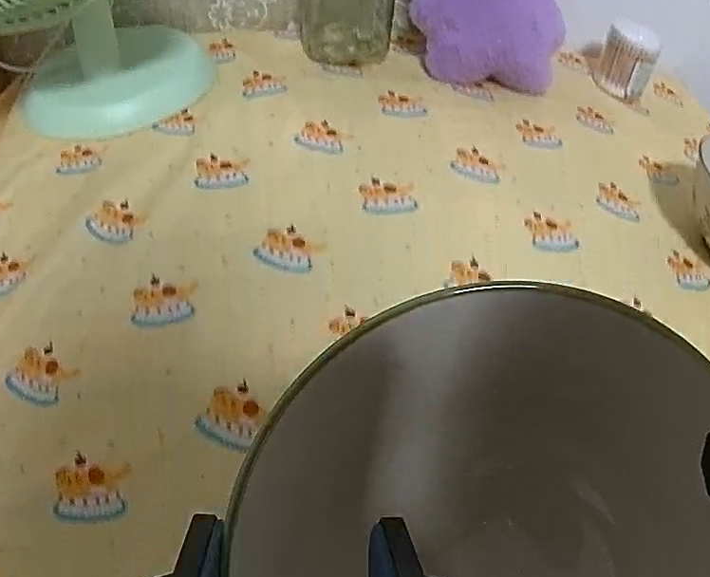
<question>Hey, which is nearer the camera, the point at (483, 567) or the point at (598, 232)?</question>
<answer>The point at (483, 567) is in front.</answer>
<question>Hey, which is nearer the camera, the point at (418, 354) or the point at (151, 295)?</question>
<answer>The point at (418, 354) is in front.</answer>
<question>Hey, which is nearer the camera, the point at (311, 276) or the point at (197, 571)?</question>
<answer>The point at (197, 571) is in front.</answer>
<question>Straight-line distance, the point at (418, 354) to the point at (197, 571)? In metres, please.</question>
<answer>My estimate is 0.069 m.</answer>
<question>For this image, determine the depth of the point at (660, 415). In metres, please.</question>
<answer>Roughly 0.126 m.</answer>
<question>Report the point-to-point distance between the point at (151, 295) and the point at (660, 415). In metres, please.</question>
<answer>~0.278 m</answer>
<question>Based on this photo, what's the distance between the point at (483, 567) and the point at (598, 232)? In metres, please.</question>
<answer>Approximately 0.321 m.</answer>
